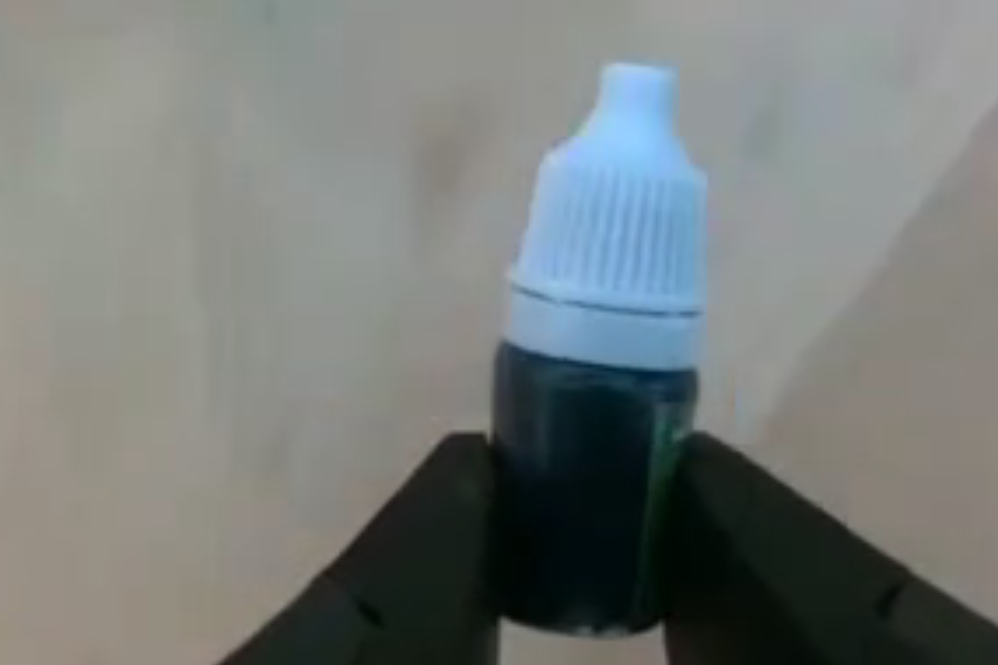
Input: Any idea how wide the small dropper bottle is?
Output: 1.6 centimetres
Input: What's the camera depth reading for the small dropper bottle?
Output: 9.4 centimetres
Input: What size is the small dropper bottle along its longest edge?
Output: 5.0 centimetres
